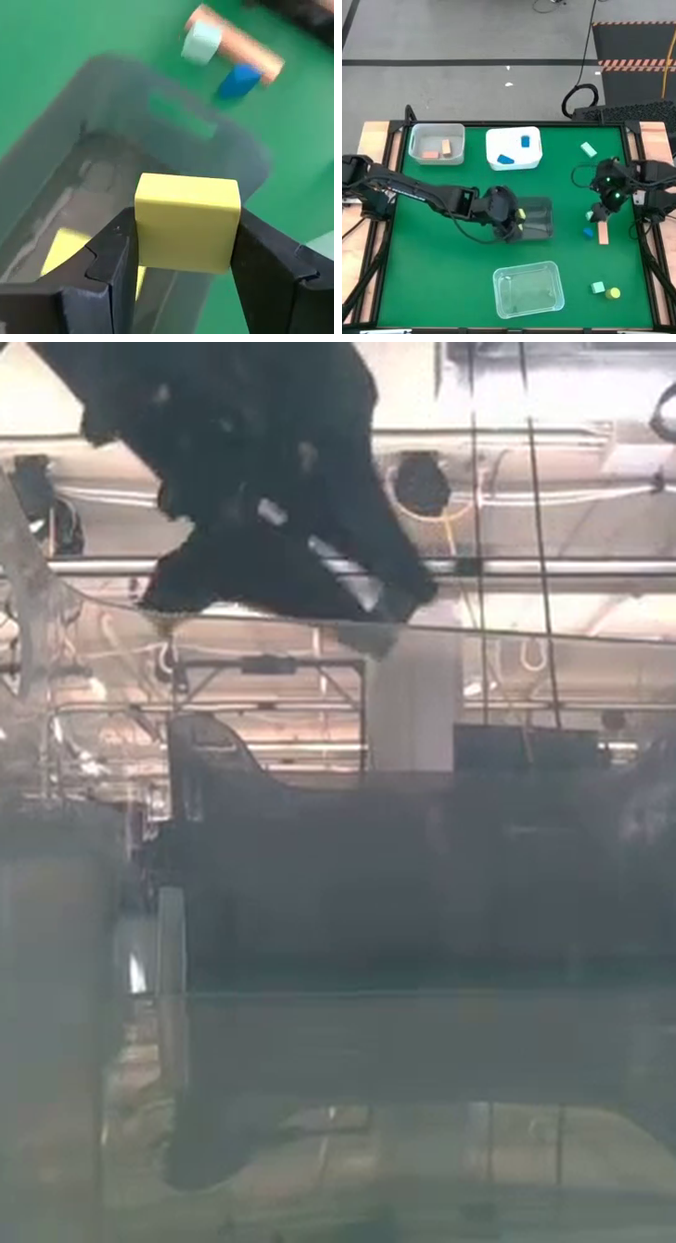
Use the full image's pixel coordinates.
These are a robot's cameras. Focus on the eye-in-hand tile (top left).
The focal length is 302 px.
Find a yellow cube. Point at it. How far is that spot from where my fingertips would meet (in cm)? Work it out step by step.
Where the fingertips would meet: at (180, 222), depth ≈ 11.0 cm
Yellow cube: at (187, 223), depth ≈ 9.1 cm
Forward = object depth - fingertip depth = 9.1 - 11.0 = -1.9 cm
Right of the fingertips ≈ 0.1 cm
Down from the fingertips ≈ -0.3 cm
Distance = sqrt(forward^2 + right^2 + down^2) = sqrt((-1.9)^2 + 0.1^2 + (-0.3)^2) = 1.9 cm
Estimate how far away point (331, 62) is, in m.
0.41
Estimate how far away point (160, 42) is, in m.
0.33
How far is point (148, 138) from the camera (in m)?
0.26
